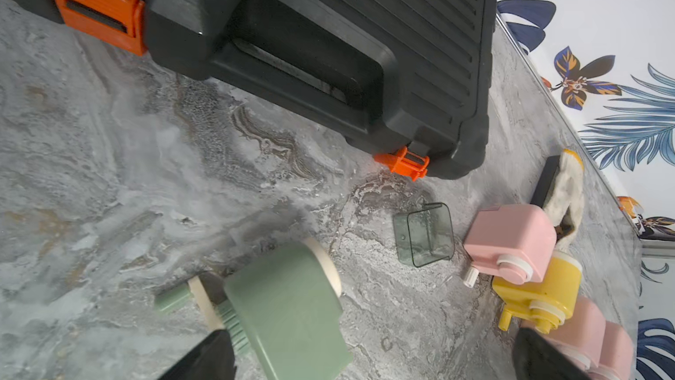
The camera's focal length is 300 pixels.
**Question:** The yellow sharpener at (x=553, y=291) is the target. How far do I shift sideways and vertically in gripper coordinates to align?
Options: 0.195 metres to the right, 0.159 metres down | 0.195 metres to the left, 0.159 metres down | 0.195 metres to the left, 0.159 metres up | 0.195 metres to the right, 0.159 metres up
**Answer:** 0.195 metres to the right, 0.159 metres down

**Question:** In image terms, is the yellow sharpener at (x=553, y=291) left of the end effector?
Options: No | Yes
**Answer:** No

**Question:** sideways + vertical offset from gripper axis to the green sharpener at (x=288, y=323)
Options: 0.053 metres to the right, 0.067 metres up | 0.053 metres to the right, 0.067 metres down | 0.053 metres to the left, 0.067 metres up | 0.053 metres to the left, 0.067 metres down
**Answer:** 0.053 metres to the left, 0.067 metres down

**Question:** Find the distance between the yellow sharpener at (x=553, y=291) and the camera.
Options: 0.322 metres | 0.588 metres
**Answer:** 0.322 metres

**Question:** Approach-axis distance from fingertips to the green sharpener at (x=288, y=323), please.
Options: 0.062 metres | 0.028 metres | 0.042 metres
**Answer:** 0.062 metres

